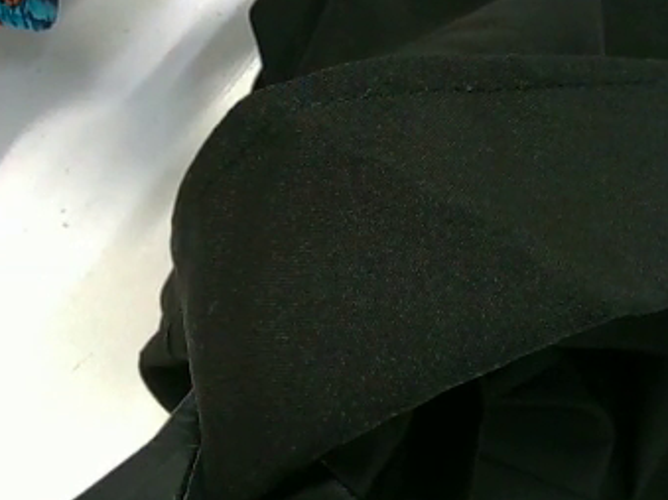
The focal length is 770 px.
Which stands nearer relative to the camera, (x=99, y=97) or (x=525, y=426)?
(x=525, y=426)

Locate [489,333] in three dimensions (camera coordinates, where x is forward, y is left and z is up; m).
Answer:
(0.100, -0.020, -0.011)

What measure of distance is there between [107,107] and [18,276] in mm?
87

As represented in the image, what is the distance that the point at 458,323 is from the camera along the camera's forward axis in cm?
10.0

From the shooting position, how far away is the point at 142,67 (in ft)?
1.160

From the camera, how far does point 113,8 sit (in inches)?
14.14

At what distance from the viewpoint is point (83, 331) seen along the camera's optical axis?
33.2 cm

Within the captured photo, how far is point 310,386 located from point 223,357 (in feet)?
0.041

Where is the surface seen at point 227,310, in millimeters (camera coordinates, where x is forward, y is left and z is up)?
(101, 14, -8)

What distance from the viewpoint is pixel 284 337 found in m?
0.098

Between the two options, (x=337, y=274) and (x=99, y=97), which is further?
(x=99, y=97)

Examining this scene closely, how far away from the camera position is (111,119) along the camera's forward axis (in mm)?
350

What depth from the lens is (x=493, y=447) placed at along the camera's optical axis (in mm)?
263

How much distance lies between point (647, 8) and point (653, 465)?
14.9cm

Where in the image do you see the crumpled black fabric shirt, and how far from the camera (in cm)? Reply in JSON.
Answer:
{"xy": [517, 219], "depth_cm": 10.9}

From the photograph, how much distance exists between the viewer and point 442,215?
0.106m

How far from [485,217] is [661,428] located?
7.57 inches

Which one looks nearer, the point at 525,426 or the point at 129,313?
the point at 525,426
